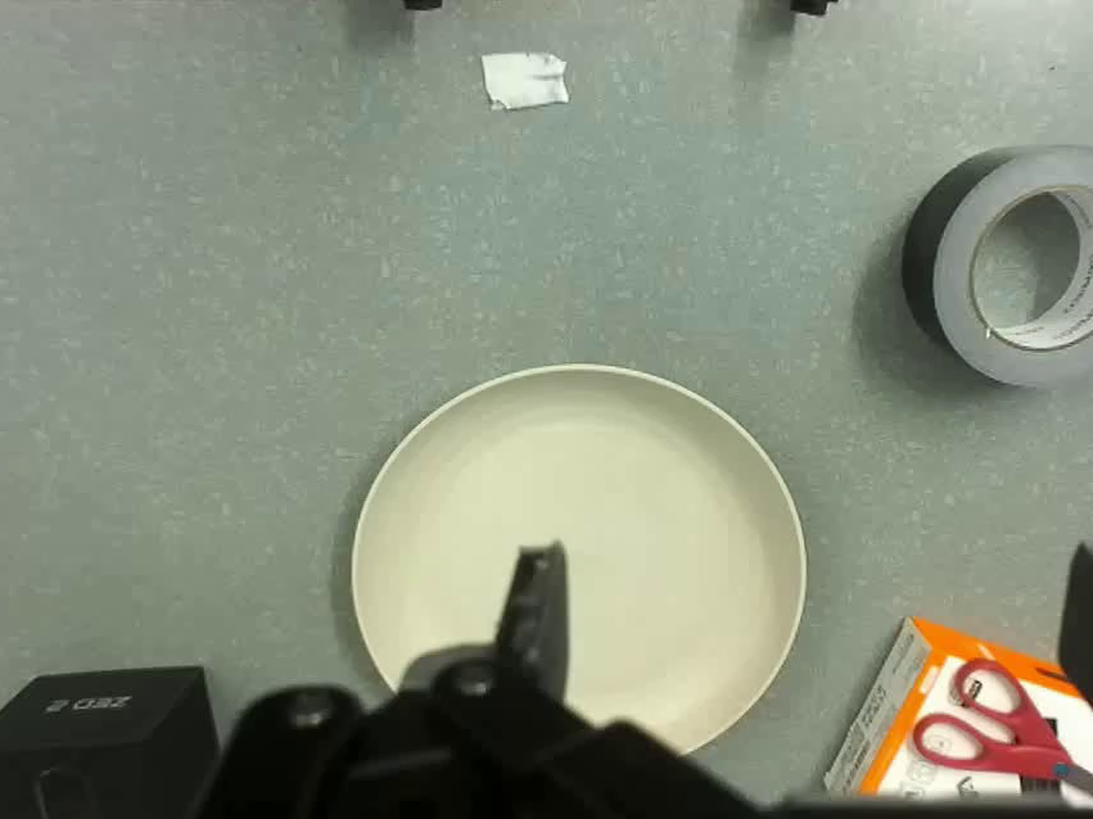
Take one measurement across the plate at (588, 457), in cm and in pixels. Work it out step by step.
Actual span ≈ 24.9 cm
Edges: (368, 496), (803, 593)
Span in pixels = √((803 - 368)² + (593 - 496)²) = 446 px
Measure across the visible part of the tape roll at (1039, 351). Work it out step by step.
Actual span ≈ 12.0 cm
Edges: (1036, 146), (1036, 385)
Span in pixels = 385 - 146 = 239 px
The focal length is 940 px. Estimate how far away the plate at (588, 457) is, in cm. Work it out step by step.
Depth = focal length × actual span / span in pixels = 940 × 24.9 / 446 = 52.5 cm
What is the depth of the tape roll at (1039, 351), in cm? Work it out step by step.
Depth = focal length × actual span / span in pixels = 940 × 12.0 / 239 = 47.2 cm
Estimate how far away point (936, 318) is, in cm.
47.1
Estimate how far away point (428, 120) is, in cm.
47.9
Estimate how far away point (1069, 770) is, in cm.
52.5
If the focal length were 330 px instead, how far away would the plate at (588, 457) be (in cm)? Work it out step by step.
Depth = focal length × actual span / span in pixels = 330 × 24.9 / 446 = 18.4 cm
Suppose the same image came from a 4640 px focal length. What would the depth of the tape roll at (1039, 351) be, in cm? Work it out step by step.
Depth = focal length × actual span / span in pixels = 4640 × 12.0 / 239 = 233.0 cm
